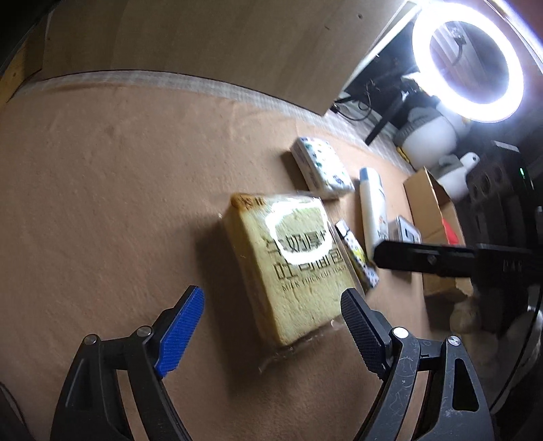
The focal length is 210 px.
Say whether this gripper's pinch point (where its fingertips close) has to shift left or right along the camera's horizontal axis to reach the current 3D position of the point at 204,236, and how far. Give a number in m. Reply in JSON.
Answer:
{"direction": "left", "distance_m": 0.053}

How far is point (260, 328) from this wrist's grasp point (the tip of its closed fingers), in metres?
0.034

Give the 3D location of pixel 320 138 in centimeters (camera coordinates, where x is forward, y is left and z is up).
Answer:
(29.5, -7.4, 14.3)

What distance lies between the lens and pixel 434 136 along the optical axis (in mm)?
402

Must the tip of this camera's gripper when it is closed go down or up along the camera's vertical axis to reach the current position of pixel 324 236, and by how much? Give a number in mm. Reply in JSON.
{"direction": "up", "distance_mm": 30}

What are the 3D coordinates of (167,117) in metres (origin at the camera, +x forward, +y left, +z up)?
(0.186, 0.117, 0.126)

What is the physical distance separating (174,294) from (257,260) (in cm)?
6.5

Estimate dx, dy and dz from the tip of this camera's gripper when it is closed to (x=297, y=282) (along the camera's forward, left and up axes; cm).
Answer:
(0.4, -1.7, 0.1)

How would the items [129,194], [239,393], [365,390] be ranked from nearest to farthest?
[239,393] < [129,194] < [365,390]

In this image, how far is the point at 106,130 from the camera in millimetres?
146

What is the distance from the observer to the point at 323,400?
14.2 centimetres

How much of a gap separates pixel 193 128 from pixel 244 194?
0.117 metres

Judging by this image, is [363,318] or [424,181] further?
[424,181]

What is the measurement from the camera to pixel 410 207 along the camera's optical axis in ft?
1.186

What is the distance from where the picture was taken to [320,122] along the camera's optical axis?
328 millimetres

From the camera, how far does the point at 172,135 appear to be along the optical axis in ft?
0.593

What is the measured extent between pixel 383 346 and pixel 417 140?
599mm

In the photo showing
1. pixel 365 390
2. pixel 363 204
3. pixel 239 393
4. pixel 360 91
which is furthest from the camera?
pixel 360 91

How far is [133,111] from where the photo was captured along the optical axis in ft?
0.555

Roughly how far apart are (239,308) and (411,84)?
524 mm

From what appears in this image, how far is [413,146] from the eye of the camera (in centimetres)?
45.5

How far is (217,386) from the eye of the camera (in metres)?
0.117

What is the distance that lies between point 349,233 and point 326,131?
0.193m

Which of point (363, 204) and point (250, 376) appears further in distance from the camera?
point (363, 204)

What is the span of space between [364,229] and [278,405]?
0.674ft

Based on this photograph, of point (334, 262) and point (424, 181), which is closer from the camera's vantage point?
point (334, 262)

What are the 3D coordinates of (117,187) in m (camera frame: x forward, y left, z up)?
(0.138, 0.129, 0.036)
